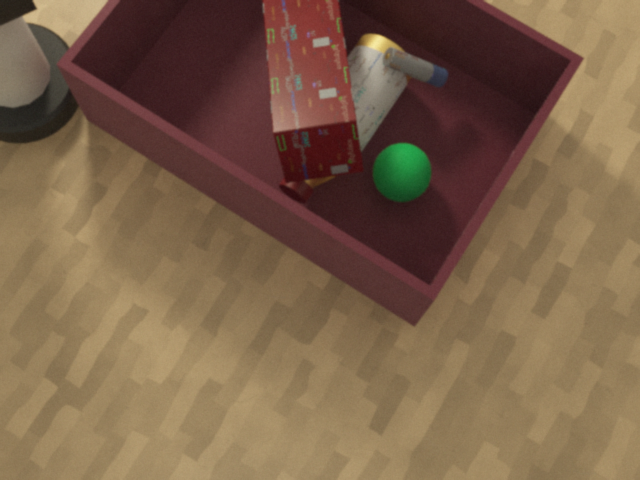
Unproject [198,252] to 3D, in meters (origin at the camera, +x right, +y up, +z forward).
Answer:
(-0.116, -0.012, 0.851)

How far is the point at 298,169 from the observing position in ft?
2.528

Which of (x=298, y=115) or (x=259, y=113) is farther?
(x=259, y=113)

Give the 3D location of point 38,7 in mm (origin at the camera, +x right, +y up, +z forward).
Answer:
(-289, 239, 916)

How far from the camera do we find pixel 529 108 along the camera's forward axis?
0.894 metres

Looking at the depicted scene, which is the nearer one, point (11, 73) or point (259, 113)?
point (11, 73)

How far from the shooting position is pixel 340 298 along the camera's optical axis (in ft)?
2.765

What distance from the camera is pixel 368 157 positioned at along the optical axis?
2.884ft

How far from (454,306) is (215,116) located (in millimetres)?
299

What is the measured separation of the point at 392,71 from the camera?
84.2 cm

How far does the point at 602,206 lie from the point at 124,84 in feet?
1.603

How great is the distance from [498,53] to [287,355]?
1.135 feet

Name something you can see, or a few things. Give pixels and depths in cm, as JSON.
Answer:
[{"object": "box", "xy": [310, 90], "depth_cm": 75.2}, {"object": "battery", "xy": [414, 67], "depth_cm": 83.3}]

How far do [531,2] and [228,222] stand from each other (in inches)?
15.53

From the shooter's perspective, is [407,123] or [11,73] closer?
[11,73]

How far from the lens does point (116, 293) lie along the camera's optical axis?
2.747 feet

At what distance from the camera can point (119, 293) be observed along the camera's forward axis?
2.747 feet

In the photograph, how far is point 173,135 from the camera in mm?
754
